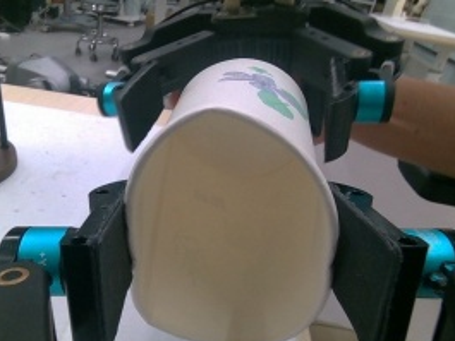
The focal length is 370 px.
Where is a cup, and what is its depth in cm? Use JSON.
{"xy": [234, 223], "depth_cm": 9.4}
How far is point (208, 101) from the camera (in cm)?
8.7
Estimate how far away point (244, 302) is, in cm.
10.0
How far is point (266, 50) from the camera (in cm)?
18.2
